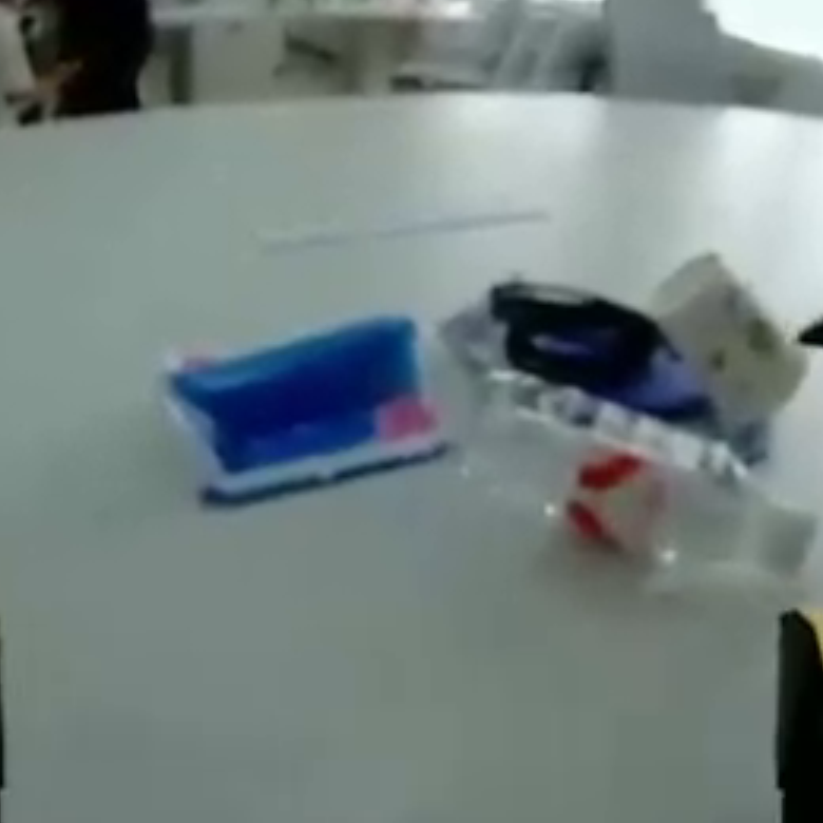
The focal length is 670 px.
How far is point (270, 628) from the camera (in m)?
0.24
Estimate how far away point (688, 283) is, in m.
0.34
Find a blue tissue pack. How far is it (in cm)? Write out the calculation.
Location: (314, 409)
Edges: (191, 437), (423, 384)
Size in the image = √((423 − 191)² + (437 − 384)²) = 238 px
Actual size ≈ 12.5 cm
Distance = focal length × actual size ÷ size in the image = 670 × 12.5 ÷ 238 = 35.2 cm
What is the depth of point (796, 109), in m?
2.16
